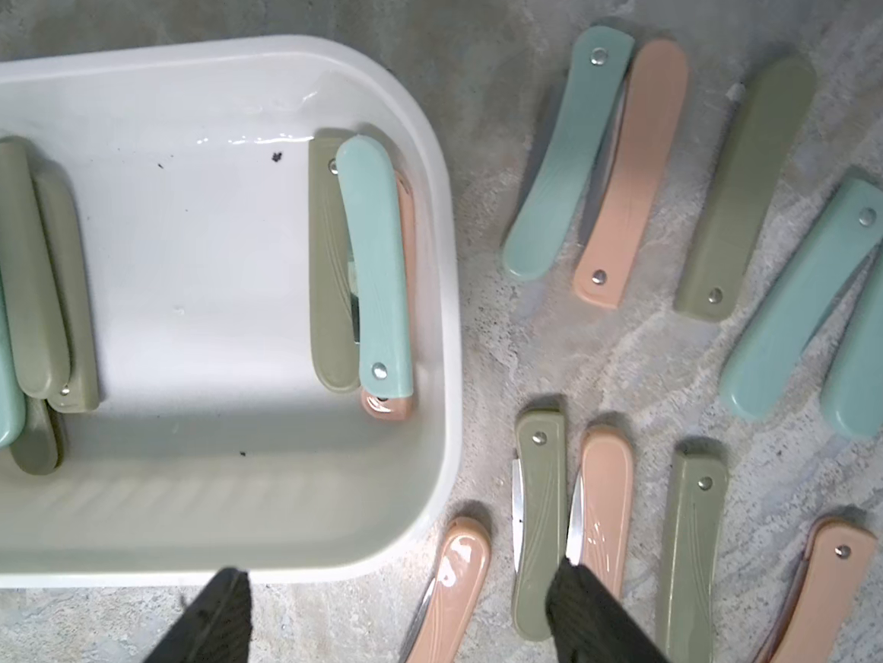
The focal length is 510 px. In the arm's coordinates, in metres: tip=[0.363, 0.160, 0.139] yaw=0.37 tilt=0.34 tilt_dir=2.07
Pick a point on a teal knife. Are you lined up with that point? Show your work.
Teal knife: pixel (858, 216)
Where the gripper would land: (405, 396)
Gap right in the image ≈ 0.178 m
Gap up in the image ≈ 0.068 m
Image right, in the arm's axes = (cos(yaw), sin(yaw)) = (cos(0.37), sin(0.37)) = (0.932, 0.362)
Image up, in the arm's axes = (-sin(yaw), cos(yaw)) = (-0.362, 0.932)
Move = gap right × image right + gap up × image up = 0.178 × (0.932, 0.362) + 0.068 × (-0.362, 0.932) = (0.141, 0.128) m
Target = tip + move = (0.363, 0.160) + (0.141, 0.128) = (0.504, 0.288) m
Length of the move = √(0.141² + 0.128²) = 0.190 m
Lined up (within 0.02 m)? 0.190 ≥ 0.02, so no
